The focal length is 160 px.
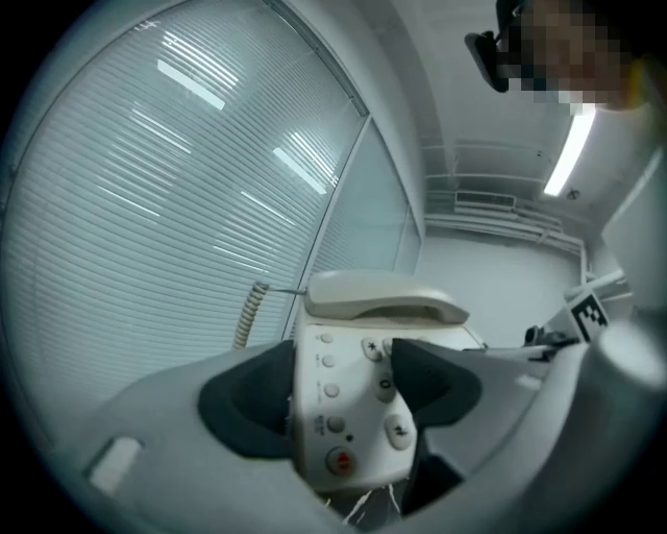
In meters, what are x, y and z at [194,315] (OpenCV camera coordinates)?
(-0.443, 0.151, 0.378)

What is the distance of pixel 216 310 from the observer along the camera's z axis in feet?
1.43

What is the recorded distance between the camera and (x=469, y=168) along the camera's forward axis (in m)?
1.77

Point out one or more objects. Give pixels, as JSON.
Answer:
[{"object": "phone", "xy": [334, 349]}, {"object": "handset", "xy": [384, 298]}, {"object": "coiled cord", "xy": [247, 316]}]

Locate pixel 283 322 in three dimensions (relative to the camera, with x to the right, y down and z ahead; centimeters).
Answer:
(-23.7, 25.0, 66.2)

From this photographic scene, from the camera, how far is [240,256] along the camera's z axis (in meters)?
0.48

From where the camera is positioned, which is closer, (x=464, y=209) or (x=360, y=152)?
(x=360, y=152)

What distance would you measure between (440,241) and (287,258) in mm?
2573

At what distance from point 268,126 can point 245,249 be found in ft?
1.56

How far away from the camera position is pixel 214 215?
394 mm

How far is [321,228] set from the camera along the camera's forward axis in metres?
0.75

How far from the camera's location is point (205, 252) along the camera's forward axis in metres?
0.39

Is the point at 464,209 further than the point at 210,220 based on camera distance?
Yes

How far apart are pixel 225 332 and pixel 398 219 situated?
4.934 feet

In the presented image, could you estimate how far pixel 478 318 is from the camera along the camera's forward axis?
168.3 cm

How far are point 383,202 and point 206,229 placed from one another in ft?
3.74

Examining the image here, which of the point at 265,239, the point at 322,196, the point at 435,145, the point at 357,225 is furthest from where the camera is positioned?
the point at 435,145

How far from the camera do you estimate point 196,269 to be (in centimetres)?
37.7
